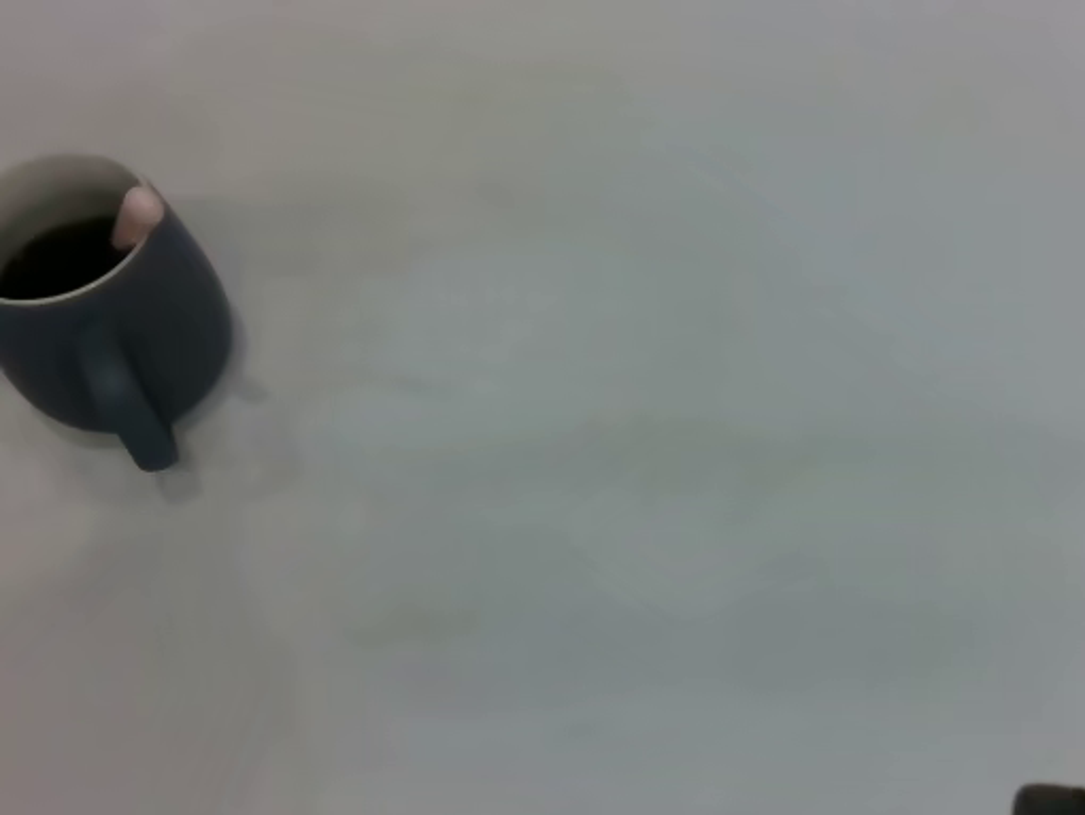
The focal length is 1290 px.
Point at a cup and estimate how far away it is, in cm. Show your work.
Position in the image: (107, 318)
Edges: (117, 162), (117, 435)
Size in the image = 435 − 162 = 273 px
Real size ≈ 11.0 cm
Depth = focal length × real size / size in the image = 1290 × 11.0 / 273 = 52.0 cm
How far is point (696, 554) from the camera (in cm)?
52.3
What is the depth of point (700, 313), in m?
0.583
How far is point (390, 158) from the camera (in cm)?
62.7
